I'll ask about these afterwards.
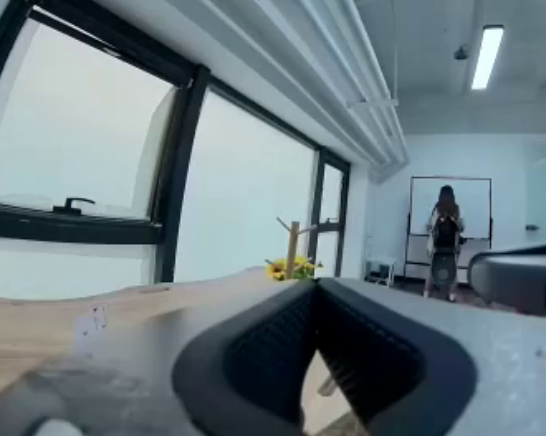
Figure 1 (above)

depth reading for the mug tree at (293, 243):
0.6m
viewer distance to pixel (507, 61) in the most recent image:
2.1m
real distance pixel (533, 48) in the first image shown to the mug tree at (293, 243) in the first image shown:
3.9m
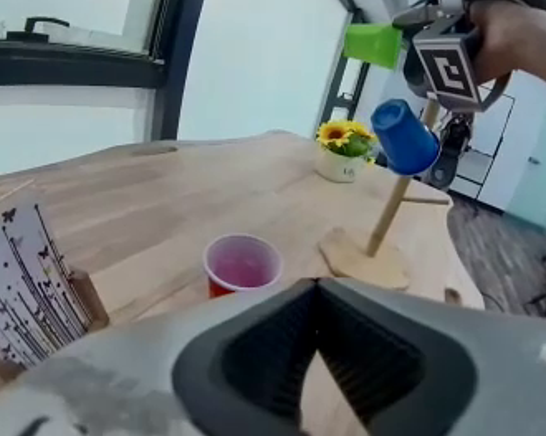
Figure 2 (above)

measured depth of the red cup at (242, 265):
0.3m
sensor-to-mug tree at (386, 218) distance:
0.4m
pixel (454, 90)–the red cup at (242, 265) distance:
0.3m
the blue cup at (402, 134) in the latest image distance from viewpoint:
0.2m
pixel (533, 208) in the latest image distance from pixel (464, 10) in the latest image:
4.2m
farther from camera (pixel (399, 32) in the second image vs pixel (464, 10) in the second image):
pixel (399, 32) in the second image
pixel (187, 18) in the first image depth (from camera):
0.8m
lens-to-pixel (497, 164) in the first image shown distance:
2.8m
